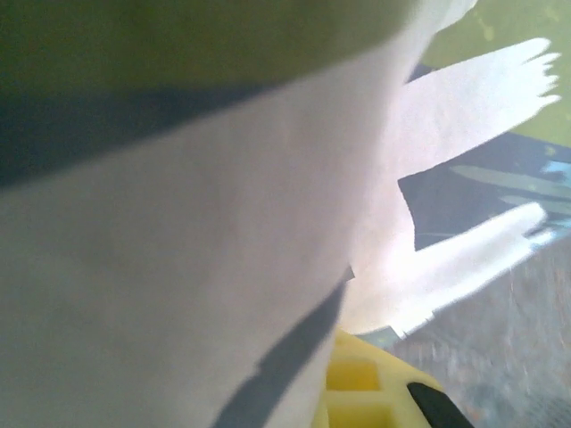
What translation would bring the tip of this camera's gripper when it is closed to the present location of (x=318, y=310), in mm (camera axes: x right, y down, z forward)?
(11, -5, 17)

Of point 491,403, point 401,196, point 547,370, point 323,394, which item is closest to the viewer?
point 323,394

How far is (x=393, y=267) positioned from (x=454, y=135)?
0.164ft

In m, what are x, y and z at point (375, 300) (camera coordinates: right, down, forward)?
(0.034, 0.031, 0.127)

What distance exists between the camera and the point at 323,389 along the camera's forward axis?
63 mm

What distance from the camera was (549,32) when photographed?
0.118 m

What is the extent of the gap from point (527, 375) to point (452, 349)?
0.365 feet

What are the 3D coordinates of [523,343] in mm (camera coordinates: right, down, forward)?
(144, 77, 206)

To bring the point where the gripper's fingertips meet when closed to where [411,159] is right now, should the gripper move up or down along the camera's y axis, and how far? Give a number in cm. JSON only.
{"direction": "up", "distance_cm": 5.2}

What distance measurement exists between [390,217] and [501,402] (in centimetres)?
19.3

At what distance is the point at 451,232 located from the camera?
139 millimetres

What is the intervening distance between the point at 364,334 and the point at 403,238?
0.124ft

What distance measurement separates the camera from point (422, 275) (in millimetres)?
137

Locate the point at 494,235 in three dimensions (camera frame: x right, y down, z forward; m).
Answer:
(0.093, 0.009, 0.152)

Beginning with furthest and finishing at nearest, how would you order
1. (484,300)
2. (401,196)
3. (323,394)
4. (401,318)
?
(484,300)
(401,318)
(401,196)
(323,394)

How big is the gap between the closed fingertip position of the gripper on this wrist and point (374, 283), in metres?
0.045

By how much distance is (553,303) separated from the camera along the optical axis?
20.7 cm

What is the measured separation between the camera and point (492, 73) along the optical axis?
4.46 inches

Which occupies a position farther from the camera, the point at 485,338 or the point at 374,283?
the point at 485,338

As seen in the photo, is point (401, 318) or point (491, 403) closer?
point (401, 318)

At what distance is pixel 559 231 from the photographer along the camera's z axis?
175mm

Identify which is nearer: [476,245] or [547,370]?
[476,245]

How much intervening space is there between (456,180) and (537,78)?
4.7 centimetres

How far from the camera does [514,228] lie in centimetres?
15.7

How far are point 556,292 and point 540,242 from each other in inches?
2.28

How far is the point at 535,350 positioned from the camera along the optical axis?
0.221 meters

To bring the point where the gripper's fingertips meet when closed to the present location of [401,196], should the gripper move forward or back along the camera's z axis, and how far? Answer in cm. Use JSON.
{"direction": "forward", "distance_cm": 2.1}
